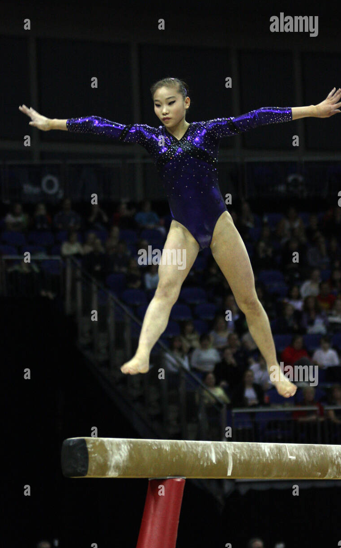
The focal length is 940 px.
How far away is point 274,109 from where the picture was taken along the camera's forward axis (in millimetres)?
4751

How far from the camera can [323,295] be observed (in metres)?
11.7

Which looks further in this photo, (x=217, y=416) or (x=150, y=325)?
(x=217, y=416)

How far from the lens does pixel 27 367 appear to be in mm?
9842

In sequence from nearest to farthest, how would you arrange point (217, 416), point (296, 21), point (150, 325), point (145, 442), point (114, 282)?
point (145, 442)
point (150, 325)
point (217, 416)
point (114, 282)
point (296, 21)

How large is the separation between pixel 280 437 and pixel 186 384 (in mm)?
1076

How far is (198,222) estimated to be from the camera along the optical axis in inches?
187

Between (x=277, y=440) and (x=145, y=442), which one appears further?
(x=277, y=440)

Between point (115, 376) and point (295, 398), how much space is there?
1.94 metres

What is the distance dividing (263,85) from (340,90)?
1235 centimetres

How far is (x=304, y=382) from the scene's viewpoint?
396 inches

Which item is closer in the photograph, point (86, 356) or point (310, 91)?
point (86, 356)

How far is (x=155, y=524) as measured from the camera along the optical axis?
4096 millimetres

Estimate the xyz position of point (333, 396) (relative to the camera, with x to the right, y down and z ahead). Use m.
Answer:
(1.70, 1.28, 9.82)

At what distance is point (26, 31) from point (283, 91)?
184 inches

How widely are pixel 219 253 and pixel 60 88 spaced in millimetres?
11537

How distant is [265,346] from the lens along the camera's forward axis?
505cm

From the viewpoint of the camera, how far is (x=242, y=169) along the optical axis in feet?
49.2

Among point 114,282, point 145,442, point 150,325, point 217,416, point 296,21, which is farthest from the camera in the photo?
point 296,21

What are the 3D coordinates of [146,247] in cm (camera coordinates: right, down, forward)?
(-29, -32, 1146)

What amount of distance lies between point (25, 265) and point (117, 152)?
5.52 metres

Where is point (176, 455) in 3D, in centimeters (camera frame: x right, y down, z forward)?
(3, 77, 402)

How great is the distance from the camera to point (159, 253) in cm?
1056
